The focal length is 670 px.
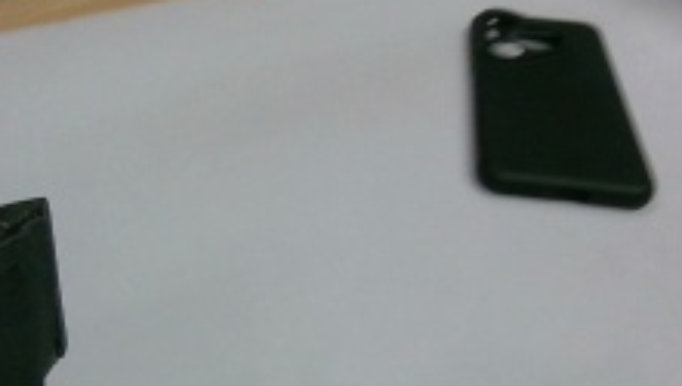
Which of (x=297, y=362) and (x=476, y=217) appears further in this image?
(x=476, y=217)

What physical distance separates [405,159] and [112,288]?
5.59 inches

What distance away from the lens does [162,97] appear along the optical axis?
0.343m

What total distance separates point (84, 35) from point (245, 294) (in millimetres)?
228

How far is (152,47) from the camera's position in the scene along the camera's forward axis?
382 mm

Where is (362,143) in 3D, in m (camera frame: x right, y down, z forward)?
(0.010, -0.023, 0.319)

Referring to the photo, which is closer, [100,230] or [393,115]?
[100,230]

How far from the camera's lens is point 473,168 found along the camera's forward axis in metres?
0.309

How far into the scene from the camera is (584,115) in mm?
328

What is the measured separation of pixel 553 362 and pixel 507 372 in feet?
0.057

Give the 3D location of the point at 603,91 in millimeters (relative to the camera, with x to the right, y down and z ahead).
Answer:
(135, -52, 348)

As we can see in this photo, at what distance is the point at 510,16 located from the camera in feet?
1.319

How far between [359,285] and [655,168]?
160mm

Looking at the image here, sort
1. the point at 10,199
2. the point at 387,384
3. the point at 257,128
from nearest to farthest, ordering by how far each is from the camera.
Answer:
the point at 387,384 < the point at 10,199 < the point at 257,128

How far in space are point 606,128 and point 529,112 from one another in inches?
1.43

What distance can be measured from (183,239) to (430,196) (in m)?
0.106

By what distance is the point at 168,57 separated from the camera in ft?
1.228

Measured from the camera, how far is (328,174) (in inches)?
11.84

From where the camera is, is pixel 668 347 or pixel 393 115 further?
pixel 393 115

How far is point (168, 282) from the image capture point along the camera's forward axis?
248 mm

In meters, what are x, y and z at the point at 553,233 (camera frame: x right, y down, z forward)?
(0.088, 0.017, 0.278)

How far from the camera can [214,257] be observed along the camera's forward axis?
0.259 m

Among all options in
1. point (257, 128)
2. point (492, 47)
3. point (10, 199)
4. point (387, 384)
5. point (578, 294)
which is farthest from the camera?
point (492, 47)
